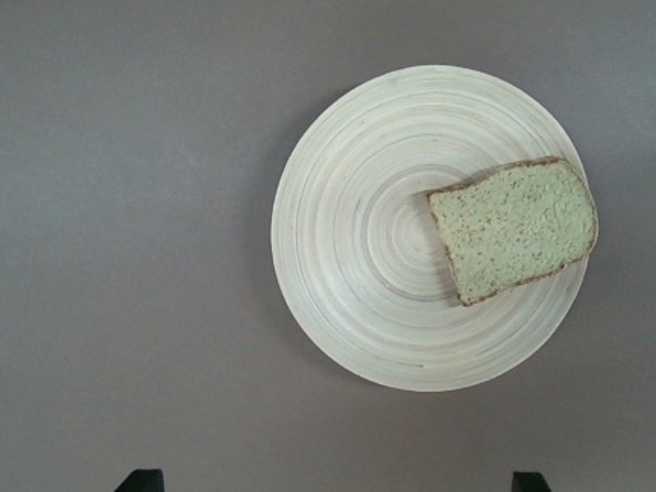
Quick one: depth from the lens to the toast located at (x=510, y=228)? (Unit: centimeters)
It's 55.5 cm away.
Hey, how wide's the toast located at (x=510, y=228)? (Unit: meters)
Close to 0.144 m.
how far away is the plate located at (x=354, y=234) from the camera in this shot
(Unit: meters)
Estimated at 0.571 m.
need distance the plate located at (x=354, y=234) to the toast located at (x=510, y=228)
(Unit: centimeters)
Roughly 14.9 cm.
